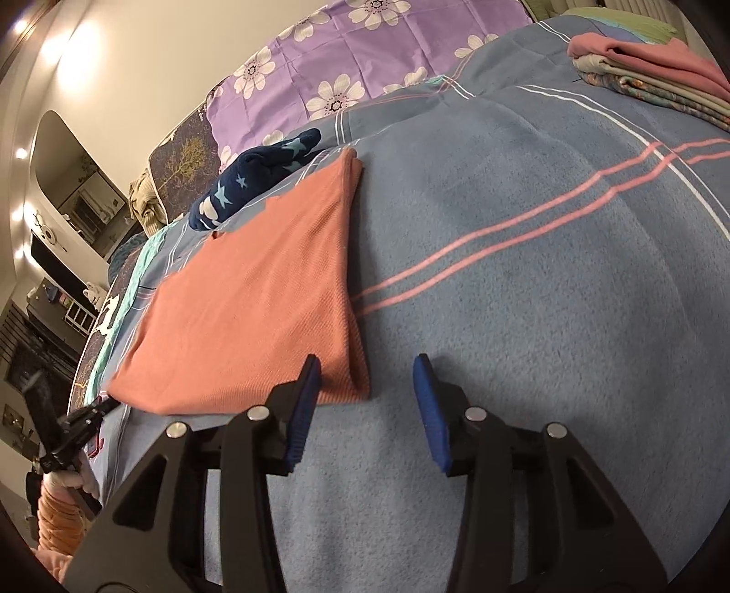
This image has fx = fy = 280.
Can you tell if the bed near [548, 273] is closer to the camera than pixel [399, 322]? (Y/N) Y
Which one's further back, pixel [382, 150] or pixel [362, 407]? pixel [382, 150]
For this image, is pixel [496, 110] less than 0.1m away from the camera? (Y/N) N
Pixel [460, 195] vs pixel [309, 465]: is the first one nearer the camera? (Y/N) N
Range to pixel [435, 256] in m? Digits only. 0.154
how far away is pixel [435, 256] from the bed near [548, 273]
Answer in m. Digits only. 0.064
